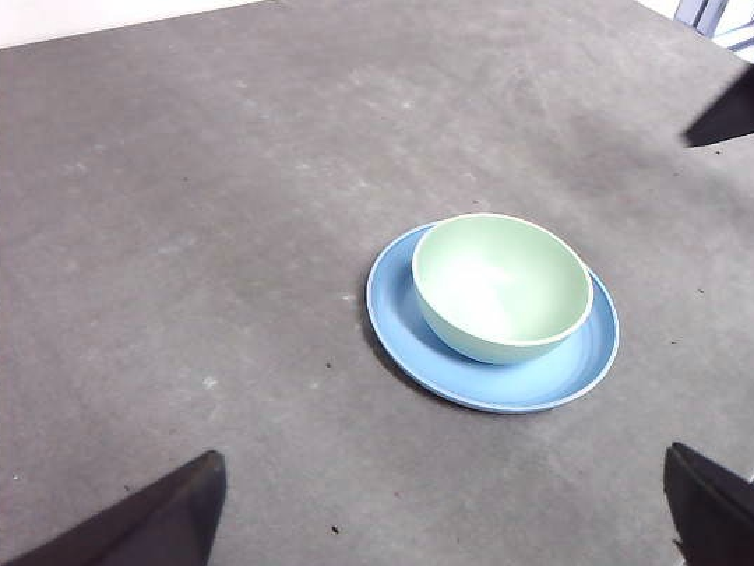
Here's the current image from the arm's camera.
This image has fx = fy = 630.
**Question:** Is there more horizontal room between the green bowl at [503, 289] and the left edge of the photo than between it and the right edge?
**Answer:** yes

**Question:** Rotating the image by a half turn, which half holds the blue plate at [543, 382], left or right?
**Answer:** left

